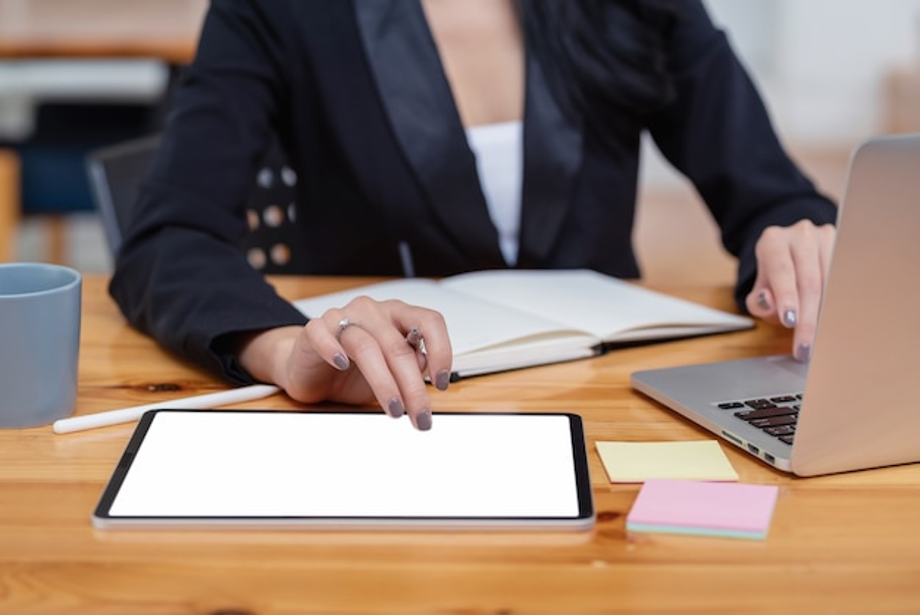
closest to cam between the tablet and the open notebook at <541, 314>? Tell me briefly.
The nearer one is the tablet.
Quick question, how long is the pink sticky note at <703, 508> (mm)? No need to be exact. Tell me briefly.
Approximately 69 mm.
The yellow sticky note at <665, 461> — real length (mm)? No need to be exact. Tell me briefly.
Probably 68 mm.
How far from the open notebook at <541, 314> is the tablet at <353, 471> (mm)? No need to be exact. Tell me briefly.
They're about 297 mm apart.
